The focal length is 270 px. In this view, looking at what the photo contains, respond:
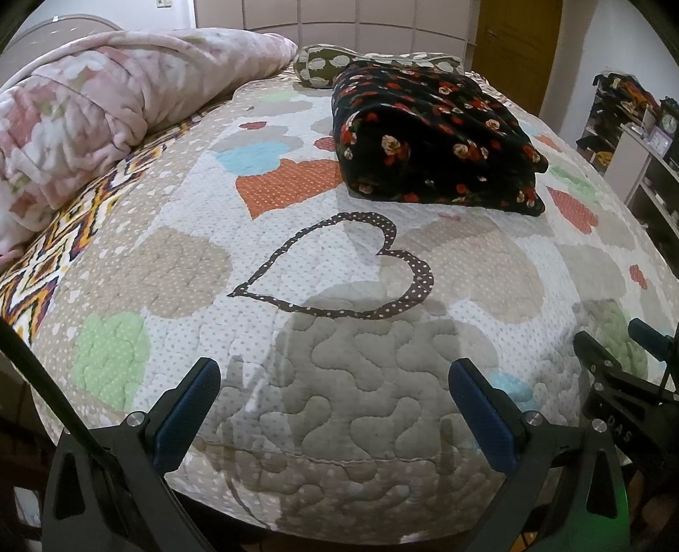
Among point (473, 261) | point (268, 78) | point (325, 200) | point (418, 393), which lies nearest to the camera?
point (418, 393)

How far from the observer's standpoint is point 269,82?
1.852 ft

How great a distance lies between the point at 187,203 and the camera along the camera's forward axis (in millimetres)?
231

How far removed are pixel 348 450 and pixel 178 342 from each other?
4.45 inches

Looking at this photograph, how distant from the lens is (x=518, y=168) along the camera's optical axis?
0.660ft

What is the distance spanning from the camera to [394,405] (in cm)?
12.4

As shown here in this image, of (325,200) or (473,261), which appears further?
(325,200)

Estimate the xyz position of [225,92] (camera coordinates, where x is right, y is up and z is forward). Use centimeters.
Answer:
(-28.5, 46.8, 52.4)

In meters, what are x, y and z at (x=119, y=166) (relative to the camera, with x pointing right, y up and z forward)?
(-0.382, 0.195, 0.324)

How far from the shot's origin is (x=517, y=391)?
4.82 inches

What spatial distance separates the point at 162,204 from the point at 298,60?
0.494 m

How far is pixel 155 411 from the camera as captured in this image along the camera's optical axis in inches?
2.59

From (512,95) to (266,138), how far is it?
10.736 feet

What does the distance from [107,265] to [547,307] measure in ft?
1.208

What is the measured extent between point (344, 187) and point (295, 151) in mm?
98

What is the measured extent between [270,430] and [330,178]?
223 mm

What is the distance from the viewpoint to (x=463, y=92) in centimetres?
23.3

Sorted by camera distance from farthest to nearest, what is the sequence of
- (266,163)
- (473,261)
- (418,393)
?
(266,163) → (473,261) → (418,393)

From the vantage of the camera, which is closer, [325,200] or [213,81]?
[325,200]

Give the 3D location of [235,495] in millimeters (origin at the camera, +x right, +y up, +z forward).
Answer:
(-51, -108, 93)

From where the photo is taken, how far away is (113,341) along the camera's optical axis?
129 mm

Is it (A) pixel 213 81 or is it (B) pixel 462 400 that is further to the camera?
(A) pixel 213 81

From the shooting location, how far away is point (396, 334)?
0.488 feet
